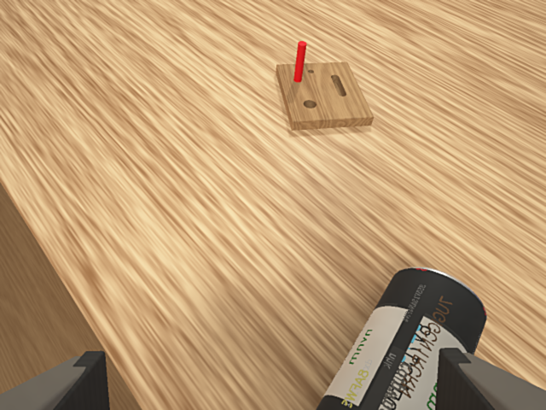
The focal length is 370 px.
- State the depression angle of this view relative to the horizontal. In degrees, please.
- 53°
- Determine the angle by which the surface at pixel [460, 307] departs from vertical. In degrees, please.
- 75°
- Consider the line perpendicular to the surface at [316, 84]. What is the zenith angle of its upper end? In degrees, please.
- 0°
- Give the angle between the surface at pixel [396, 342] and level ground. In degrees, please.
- 27°
